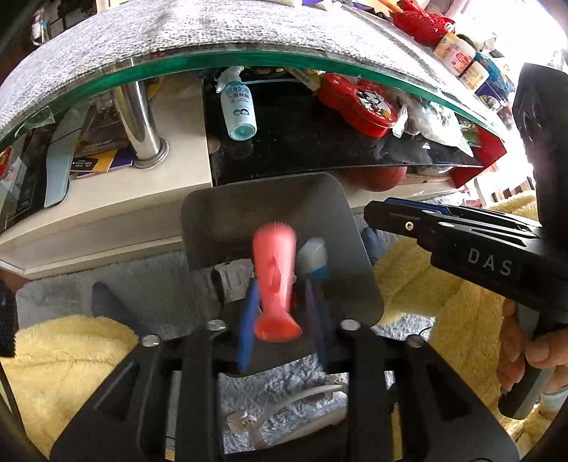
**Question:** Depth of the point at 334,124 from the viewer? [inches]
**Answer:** approximately 13.3in

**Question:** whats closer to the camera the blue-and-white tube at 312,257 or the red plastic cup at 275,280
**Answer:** the red plastic cup

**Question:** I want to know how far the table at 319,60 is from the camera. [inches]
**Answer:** approximately 4.4in

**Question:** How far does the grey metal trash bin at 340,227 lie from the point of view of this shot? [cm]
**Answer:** approximately 24.7cm

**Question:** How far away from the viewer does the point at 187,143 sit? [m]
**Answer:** approximately 0.247m

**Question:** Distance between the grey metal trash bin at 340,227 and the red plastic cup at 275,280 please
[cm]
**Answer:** approximately 15.8cm

